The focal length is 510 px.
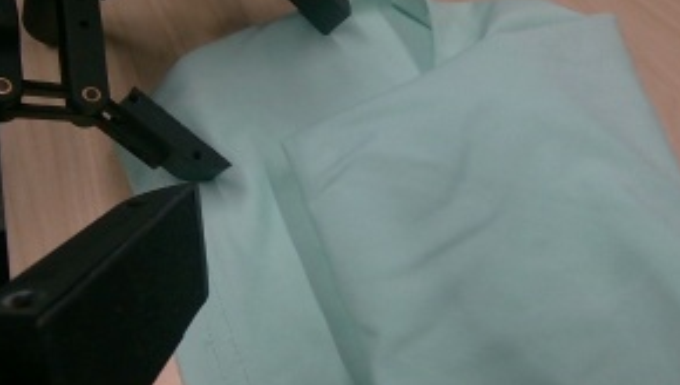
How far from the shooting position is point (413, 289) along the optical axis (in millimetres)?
148

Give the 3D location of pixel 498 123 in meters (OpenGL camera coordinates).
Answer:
(0.055, 0.024, -0.169)

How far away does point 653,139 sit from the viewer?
0.169 meters

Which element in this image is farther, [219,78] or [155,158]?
[219,78]

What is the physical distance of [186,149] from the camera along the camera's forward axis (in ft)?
0.591

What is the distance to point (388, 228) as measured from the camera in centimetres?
15.7

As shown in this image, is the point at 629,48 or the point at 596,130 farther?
the point at 629,48

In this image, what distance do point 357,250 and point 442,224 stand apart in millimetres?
27

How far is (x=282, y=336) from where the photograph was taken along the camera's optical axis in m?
0.161

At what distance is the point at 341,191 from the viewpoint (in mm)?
166

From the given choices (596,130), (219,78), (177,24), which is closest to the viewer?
(596,130)

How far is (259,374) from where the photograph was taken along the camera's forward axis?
0.156 metres

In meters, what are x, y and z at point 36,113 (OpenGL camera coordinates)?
(-0.092, 0.024, -0.166)

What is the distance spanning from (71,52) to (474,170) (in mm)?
133

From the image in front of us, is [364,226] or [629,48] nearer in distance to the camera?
[364,226]

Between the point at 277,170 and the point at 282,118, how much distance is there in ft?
0.086

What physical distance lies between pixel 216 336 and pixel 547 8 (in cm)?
18.3

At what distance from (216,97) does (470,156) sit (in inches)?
4.44

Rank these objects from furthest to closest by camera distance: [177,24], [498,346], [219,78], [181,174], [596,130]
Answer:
[177,24], [219,78], [181,174], [596,130], [498,346]

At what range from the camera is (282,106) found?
0.217 m

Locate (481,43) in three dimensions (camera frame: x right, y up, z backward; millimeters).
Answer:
(54, 57, -187)

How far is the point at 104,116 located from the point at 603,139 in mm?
168

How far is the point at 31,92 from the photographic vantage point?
0.168 metres
